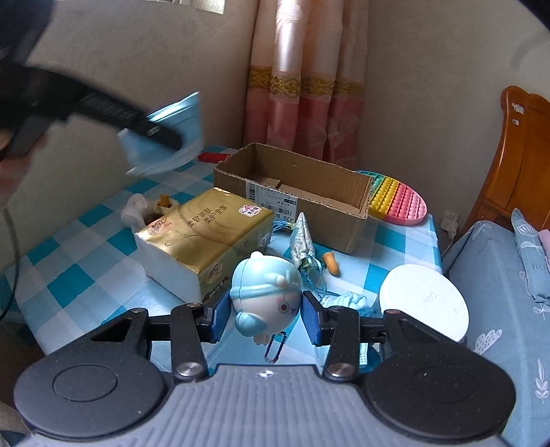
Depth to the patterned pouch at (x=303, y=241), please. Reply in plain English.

The camera is 0.294 metres from the patterned pouch at (x=303, y=241).

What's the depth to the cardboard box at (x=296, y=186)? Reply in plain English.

0.462 metres or so.

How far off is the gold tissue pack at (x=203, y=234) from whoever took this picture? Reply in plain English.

Depth: 0.254 metres.

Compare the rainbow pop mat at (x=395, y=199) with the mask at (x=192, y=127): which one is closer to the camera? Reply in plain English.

The mask is closer.

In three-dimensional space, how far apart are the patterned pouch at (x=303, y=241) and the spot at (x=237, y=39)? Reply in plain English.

My estimate is 0.584 metres.

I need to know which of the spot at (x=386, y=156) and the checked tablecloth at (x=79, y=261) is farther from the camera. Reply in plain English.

My answer is the spot at (x=386, y=156).

